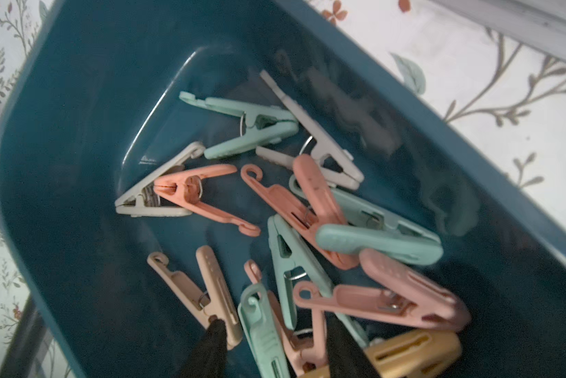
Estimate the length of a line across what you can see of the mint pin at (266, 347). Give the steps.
Physical size ~ 1.7 cm
Opposite edges: (251, 352), (282, 343)
Size in the image = sqrt((282 - 251)**2 + (352 - 343)**2) = 32 px
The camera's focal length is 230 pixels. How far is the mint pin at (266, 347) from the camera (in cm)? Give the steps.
Depth = focal length * physical size / size in the image = 230 * 1.7 / 32 = 12.2 cm
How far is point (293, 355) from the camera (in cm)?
12.0
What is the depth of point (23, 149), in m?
0.12
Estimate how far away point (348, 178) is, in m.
0.12
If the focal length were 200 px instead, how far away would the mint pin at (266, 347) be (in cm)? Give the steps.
Depth = focal length * physical size / size in the image = 200 * 1.7 / 32 = 10.6 cm
